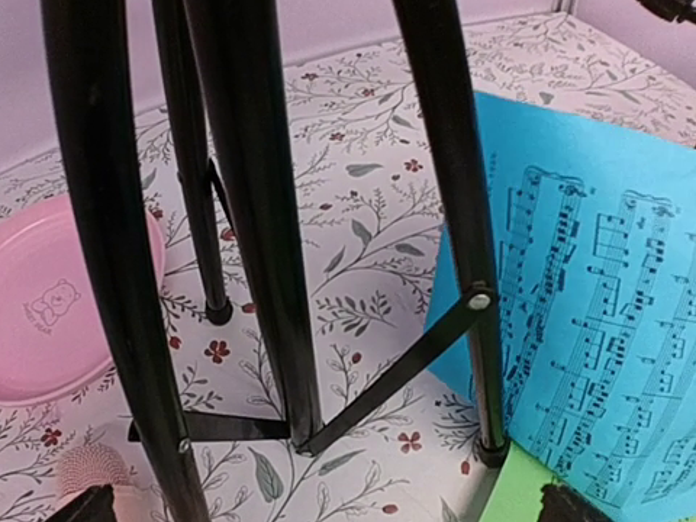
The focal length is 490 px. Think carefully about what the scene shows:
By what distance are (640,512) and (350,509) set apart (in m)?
0.17

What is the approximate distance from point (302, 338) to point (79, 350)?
0.22m

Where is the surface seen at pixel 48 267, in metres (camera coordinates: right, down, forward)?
(-0.243, 0.004, 0.351)

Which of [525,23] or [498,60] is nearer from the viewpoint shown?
[498,60]

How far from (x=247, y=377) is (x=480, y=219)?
0.706ft

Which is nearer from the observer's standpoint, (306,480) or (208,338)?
(306,480)

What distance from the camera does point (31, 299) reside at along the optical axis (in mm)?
332

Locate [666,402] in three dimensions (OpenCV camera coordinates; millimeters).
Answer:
(152, 66, 195)

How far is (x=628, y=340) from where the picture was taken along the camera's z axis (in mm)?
194

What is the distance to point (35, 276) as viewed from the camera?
13.58 inches

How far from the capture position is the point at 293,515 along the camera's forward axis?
9.63 inches

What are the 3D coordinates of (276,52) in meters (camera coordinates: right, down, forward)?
(-0.015, -0.046, 0.101)

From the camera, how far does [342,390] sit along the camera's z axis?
29.5 centimetres

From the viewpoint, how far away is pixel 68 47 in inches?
2.31

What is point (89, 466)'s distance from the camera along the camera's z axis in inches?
8.47

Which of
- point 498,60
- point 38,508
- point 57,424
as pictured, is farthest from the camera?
point 498,60

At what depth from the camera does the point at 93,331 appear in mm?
316

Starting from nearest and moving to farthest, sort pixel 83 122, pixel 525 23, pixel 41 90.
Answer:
pixel 83 122, pixel 41 90, pixel 525 23

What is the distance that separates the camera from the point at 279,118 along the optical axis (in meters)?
0.11

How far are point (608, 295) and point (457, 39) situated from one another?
14.3 cm

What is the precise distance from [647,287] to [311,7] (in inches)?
20.36

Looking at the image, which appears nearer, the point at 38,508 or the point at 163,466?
the point at 163,466

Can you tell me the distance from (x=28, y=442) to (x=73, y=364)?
2.52 inches
